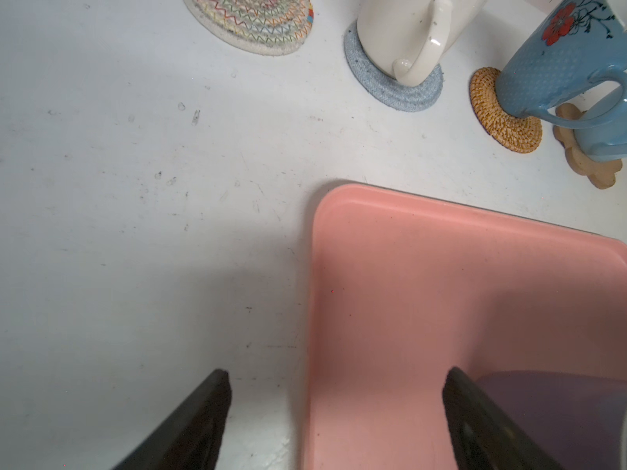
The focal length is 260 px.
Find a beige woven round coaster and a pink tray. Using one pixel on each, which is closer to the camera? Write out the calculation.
Beige woven round coaster: at (518, 134), depth ≈ 29.7 cm
Pink tray: at (442, 284), depth ≈ 20.3 cm
Comparison: 20.3 < 29.7
Answer: pink tray
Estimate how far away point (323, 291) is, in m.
0.167
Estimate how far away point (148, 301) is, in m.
0.137
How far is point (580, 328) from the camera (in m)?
0.246
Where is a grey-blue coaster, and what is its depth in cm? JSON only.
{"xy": [405, 98], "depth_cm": 24.6}
